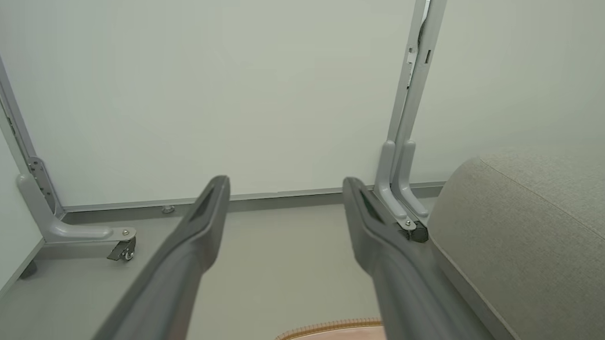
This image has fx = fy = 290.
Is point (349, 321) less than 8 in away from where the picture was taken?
No.
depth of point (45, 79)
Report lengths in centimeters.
I'd say 56.7 cm.
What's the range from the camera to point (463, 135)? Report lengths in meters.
Close to 0.934 m.
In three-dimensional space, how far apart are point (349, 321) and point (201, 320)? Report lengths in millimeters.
My estimate is 323 mm.
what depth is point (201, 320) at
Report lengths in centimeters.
About 57.5 cm from the camera.
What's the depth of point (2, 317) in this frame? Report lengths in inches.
20.5 in.
